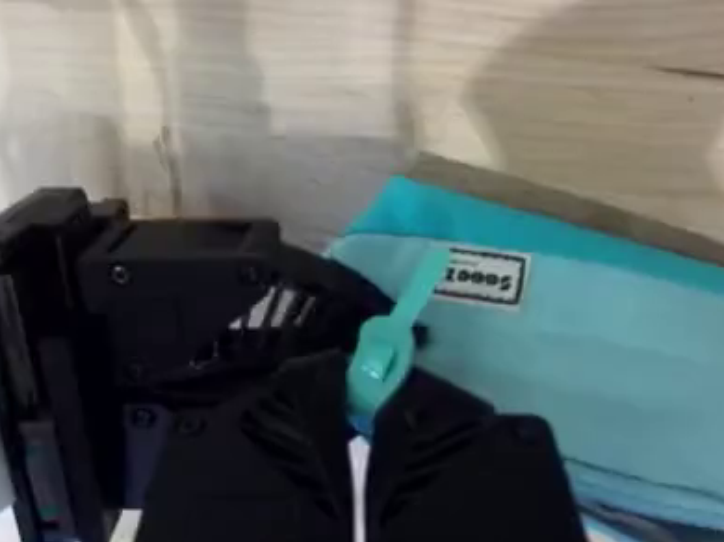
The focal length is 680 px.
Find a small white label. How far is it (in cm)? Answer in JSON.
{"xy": [483, 279], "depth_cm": 21.6}
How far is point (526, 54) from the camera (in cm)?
24.7
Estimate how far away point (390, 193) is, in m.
0.236
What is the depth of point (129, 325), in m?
0.192
